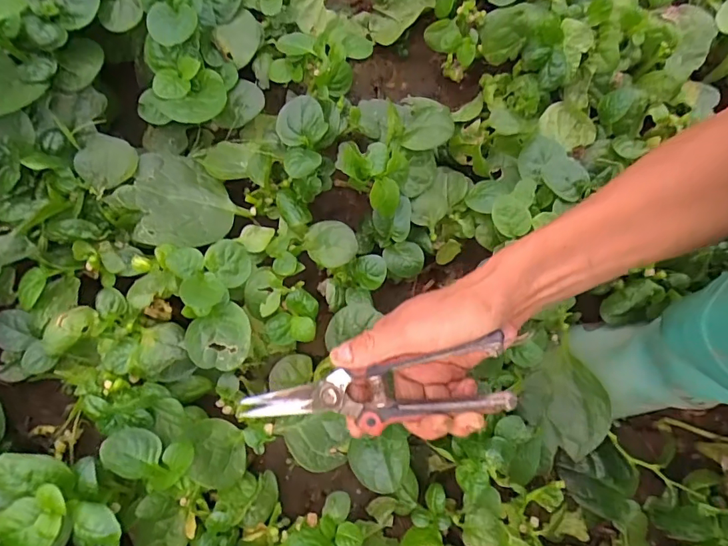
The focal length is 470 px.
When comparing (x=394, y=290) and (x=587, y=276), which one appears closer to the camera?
(x=587, y=276)

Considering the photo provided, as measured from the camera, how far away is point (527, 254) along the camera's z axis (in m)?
0.309

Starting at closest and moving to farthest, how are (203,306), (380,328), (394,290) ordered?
(380,328) < (203,306) < (394,290)

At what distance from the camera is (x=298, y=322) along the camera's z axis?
42.1cm

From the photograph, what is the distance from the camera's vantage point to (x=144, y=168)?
0.461 metres

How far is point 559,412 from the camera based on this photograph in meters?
0.449

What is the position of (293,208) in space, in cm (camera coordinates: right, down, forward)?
(-6.7, -6.1, 44.7)

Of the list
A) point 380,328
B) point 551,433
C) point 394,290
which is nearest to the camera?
point 380,328

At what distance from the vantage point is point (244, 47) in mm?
514

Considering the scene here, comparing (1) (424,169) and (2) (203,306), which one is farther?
(1) (424,169)

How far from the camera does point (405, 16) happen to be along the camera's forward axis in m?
0.586

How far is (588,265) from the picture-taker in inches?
12.44

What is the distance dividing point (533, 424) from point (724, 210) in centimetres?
25.3

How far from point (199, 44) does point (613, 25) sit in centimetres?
42.3

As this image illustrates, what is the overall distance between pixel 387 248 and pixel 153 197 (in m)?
0.228

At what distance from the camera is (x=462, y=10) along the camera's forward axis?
0.499 metres

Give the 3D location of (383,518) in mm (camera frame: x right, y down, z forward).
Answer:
(19, 237, 457)

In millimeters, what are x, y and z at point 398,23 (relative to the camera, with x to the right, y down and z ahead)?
(43, -312, 593)

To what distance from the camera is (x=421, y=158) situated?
0.470m

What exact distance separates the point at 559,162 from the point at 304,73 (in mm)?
278

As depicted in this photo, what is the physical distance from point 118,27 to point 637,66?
53.0cm

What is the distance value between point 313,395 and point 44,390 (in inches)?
12.99
